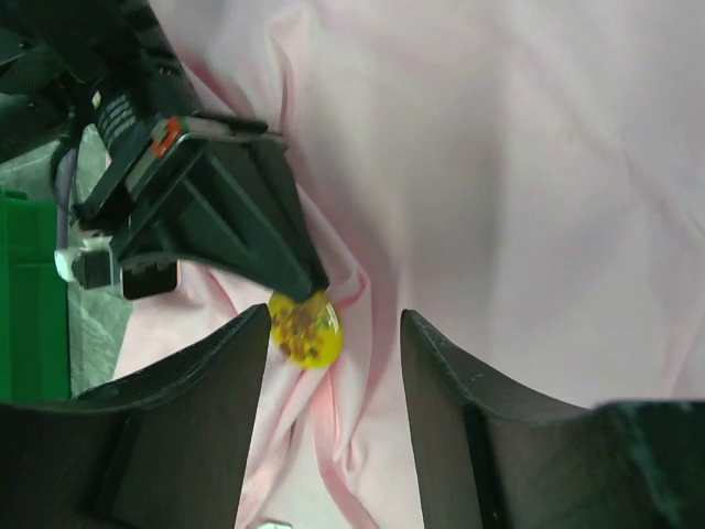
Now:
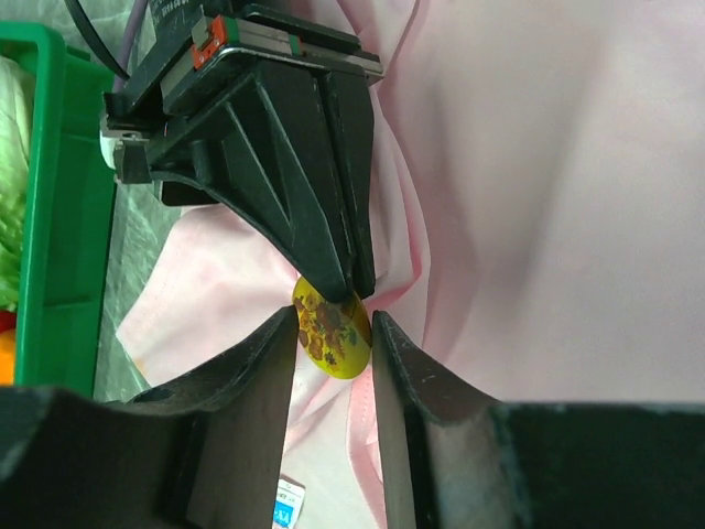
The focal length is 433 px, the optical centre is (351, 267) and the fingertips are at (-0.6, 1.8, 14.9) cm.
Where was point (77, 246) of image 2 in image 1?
[38, 363]
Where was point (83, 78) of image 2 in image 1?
[22, 215]
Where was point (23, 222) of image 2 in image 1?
out of view
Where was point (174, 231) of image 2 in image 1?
[132, 321]
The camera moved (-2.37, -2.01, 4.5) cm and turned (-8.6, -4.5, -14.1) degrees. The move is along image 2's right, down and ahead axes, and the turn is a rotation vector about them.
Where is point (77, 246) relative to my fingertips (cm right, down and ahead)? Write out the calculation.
Match in image 1: (38, 363)
Lens distortion: small
With the camera's turn undone = (38, 363) rotated by (8.6, 4.5, 14.1) degrees = (84, 224)
Shift in y = 224 - 246 = -22 px
Pixels from centre = 224 - 267 = -43 px
Depth = (focal length × move down - pixels from centre × move ahead) / shift = (433 × (-2.01) - (-43) × 4.5) / (-22) = (-870.33 - (-193.5)) / (-22) = -676.83 / (-22) = 30.8 cm
Right of the camera ≈ -19.7 cm
Down from the camera ≈ -1.5 cm
Offset = (right, down, depth) - fingertips = (-19.7, -1.5, 30.8) - (-0.6, 1.8, 14.9) = (-19.1, -3.3, 15.9) cm
Between the fingers? no
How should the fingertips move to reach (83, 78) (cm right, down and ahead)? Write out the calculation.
Match in image 1: (22, 215)
Lens distortion: small
With the camera's turn undone = (22, 215) rotated by (8.6, 4.5, 14.1) degrees = (90, 78)
Shift in x = 90 - 83 = 7 px, too small to triangulate
Depth ≈ 28.2 cm
Right of the camera ≈ -17.7 cm
Down from the camera ≈ -12.5 cm
Offset = (right, down, depth) - fingertips = (-17.7, -12.5, 28.2) - (-0.6, 1.8, 14.9) = (-17.1, -14.3, 13.3) cm
Between the fingers? no
